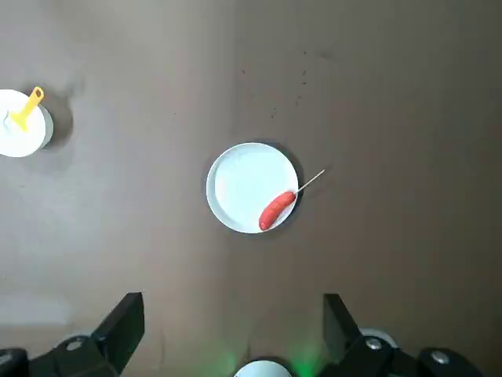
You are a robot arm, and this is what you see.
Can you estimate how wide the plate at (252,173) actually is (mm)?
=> 182 millimeters
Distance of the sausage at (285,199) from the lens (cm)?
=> 60.1 centimeters
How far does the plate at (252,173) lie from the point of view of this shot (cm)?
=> 61.4 centimeters
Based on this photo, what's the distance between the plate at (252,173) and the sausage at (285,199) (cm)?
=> 8.5 centimeters
